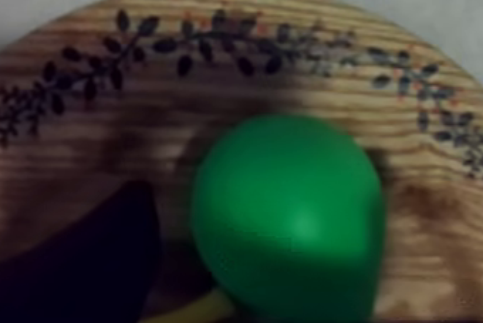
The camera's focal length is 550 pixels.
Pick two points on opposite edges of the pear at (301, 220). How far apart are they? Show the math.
Real span ≈ 6.2 cm
Edges: (191, 220), (384, 220)
Apparent span = 384 − 191 = 193 px
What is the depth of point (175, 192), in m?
0.21
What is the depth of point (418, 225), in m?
0.23
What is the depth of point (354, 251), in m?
0.17
